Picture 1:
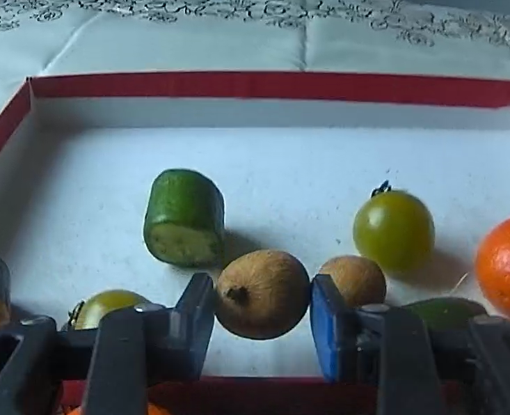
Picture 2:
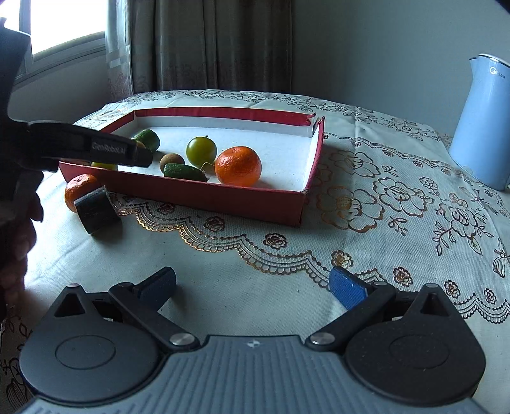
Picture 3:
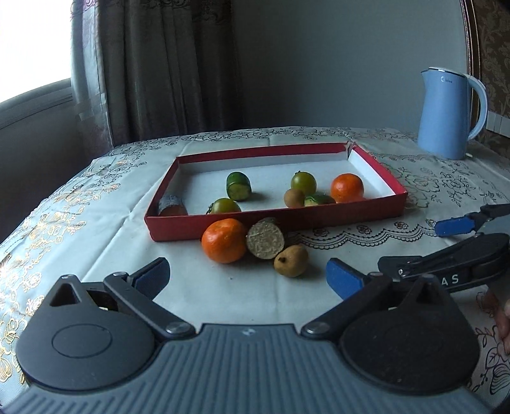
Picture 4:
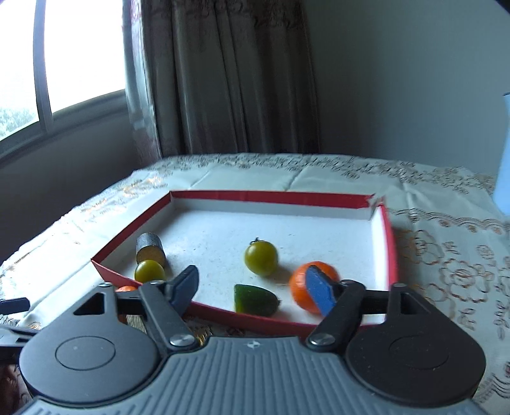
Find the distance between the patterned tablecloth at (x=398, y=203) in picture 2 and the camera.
218 millimeters.
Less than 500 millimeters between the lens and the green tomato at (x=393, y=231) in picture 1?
Yes.
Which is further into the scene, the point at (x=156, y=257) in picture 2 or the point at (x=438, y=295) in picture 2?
The point at (x=156, y=257) in picture 2.
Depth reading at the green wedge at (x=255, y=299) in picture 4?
182 millimeters.
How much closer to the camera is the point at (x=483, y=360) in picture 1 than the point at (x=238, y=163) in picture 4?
493 millimeters.
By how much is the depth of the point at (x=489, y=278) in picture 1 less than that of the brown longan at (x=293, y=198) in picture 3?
94 millimeters.
